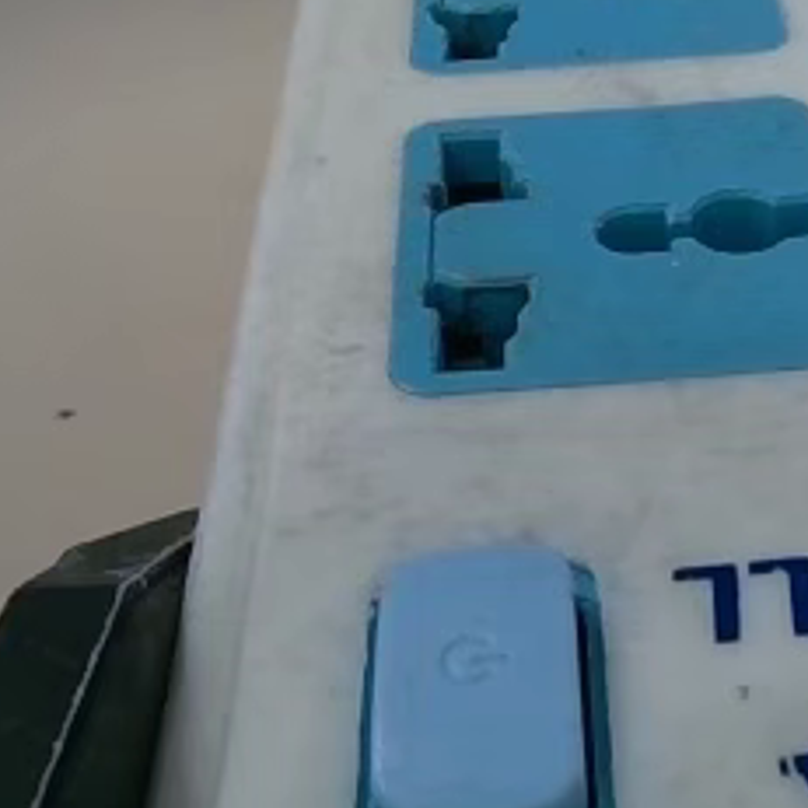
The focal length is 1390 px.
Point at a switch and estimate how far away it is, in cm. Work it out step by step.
Pixel: (473, 711)
Edge pixels: (367, 712), (580, 701)
Size in the image = √((580 − 367)² + (712 − 701)²) = 213 px
Physical size ≈ 1.0 cm
Distance from the camera = focal length × physical size / size in the image = 1390 × 1.0 / 213 = 6.5 cm
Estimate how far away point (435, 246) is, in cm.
9.7
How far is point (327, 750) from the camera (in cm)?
6.9
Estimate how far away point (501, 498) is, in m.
0.08
